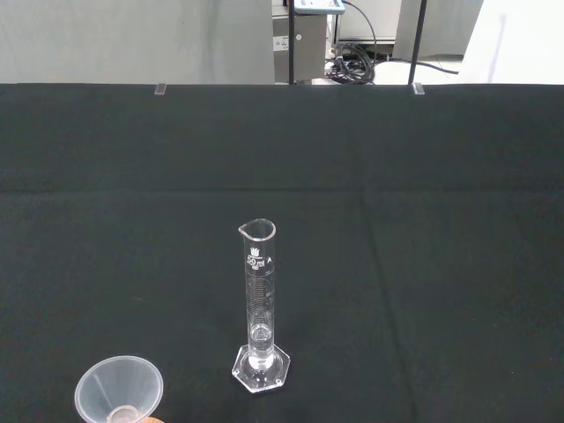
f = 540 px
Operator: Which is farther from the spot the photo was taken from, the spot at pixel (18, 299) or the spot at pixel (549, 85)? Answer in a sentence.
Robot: Seen from the camera, of the spot at pixel (18, 299) and the spot at pixel (549, 85) the further one is the spot at pixel (549, 85).
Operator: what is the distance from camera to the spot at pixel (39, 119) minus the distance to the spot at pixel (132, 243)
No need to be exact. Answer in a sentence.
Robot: In this image, the spot at pixel (39, 119) is behind the spot at pixel (132, 243) by roughly 23cm.
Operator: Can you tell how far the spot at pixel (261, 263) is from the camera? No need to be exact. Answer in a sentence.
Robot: By my estimate, the spot at pixel (261, 263) is 46cm from the camera.
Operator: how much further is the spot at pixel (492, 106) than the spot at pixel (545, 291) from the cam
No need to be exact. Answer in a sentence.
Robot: The distance from the camera to the spot at pixel (492, 106) minus the distance to the spot at pixel (545, 291) comes out to 34cm.
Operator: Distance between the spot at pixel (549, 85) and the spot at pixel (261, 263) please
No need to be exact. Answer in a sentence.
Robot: The real-world distance between the spot at pixel (549, 85) and the spot at pixel (261, 263) is approximately 86cm.
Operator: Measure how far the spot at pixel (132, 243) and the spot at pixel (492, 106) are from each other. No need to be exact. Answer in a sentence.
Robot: The direct distance between the spot at pixel (132, 243) and the spot at pixel (492, 106) works out to 69cm.
